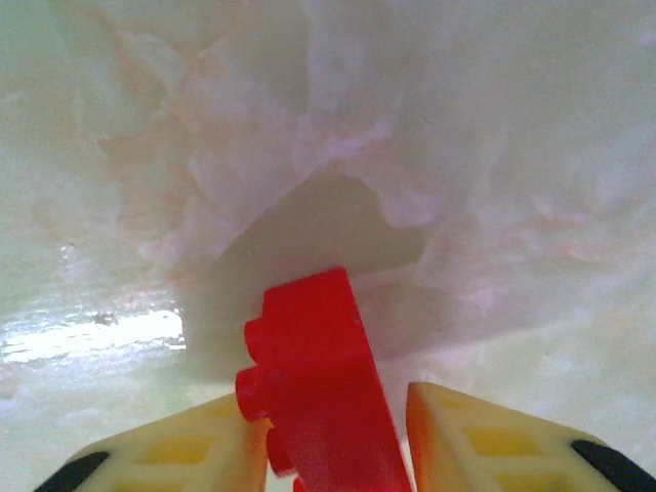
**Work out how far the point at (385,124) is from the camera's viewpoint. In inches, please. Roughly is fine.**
Roughly 3 in.

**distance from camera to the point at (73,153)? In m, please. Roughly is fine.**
Roughly 0.07 m.

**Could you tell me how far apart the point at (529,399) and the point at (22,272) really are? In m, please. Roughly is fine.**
Roughly 0.13 m.

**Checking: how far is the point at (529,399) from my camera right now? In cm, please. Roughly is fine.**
Roughly 12 cm.

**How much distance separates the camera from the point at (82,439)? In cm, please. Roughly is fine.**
Roughly 10 cm.

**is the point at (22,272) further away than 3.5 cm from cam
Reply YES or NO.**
YES.

